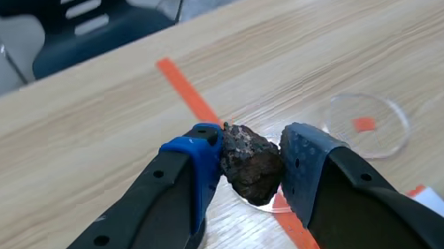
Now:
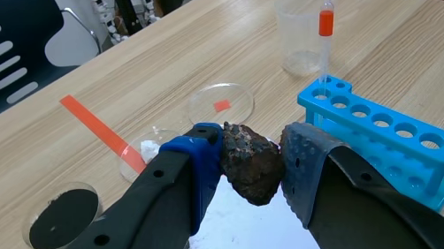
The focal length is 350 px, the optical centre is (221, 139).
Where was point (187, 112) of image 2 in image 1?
[321, 120]
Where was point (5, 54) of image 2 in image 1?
out of view
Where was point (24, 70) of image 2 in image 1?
[98, 0]
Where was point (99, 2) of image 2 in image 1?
out of view
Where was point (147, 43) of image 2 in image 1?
[265, 12]
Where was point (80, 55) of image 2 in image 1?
out of view
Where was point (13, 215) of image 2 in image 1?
[95, 205]
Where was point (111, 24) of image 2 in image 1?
out of view
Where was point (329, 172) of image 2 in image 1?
on the gripper
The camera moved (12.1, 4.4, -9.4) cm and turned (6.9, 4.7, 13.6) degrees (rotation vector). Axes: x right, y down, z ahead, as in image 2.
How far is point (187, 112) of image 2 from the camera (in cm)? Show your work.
In image 1: (321, 120)
Lens distortion: small
Without the rotation = (321, 120) rotated by (-6.9, -4.7, -13.6) degrees = (288, 143)
Parallax in x = 288 − 187 = 101 px
Pixels from centre = 288 − 221 = 67 px
Depth = (focal length × move right − pixels from centre × move ahead) ÷ parallax = (350 × 12.1 − 67 × (-9.4)) ÷ 101 = (4235 − (-629.8)) ÷ 101 = 4864.8 ÷ 101 = 48.2 cm
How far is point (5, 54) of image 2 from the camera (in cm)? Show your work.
In image 1: out of view, so can't triangulate
Depth by eye ≈ 108.8 cm
